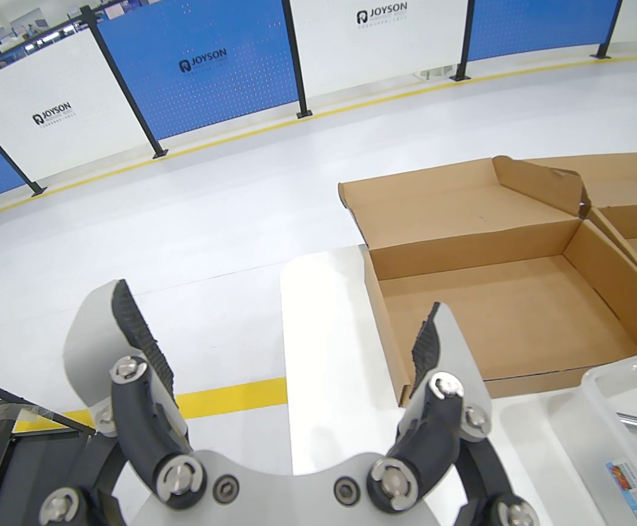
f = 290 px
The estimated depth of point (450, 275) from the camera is 1.5 feet.
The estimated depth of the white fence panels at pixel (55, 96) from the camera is 7.5 feet.
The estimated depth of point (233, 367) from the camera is 3.6 feet.
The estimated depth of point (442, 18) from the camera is 8.1 feet.
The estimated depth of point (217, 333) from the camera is 4.0 feet.
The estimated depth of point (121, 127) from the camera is 8.6 feet.
